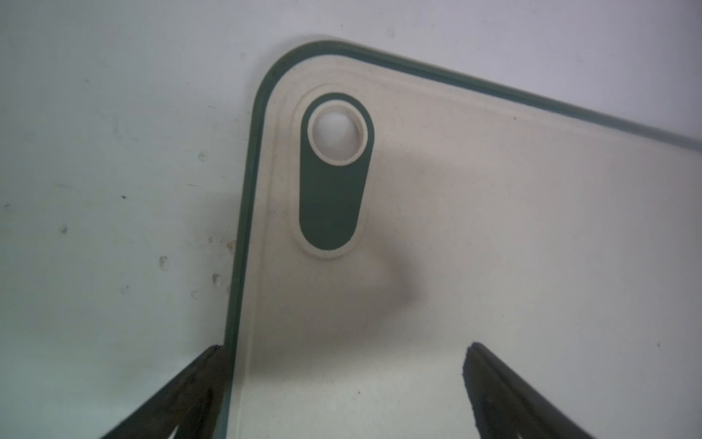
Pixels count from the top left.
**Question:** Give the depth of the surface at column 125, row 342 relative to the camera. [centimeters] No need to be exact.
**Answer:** 10 centimeters

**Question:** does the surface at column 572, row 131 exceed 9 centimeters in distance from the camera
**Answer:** Yes

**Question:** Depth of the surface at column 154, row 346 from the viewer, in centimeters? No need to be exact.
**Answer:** 10 centimeters

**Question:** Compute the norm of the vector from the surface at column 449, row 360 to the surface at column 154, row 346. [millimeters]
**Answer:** 138 millimeters

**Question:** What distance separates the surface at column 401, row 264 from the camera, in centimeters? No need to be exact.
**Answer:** 12 centimeters

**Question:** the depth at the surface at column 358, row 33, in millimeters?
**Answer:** 120 millimeters

